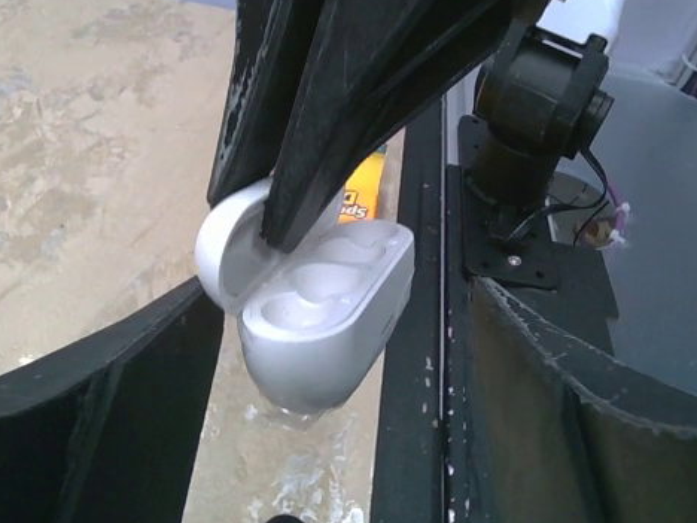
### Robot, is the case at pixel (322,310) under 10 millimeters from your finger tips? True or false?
False.

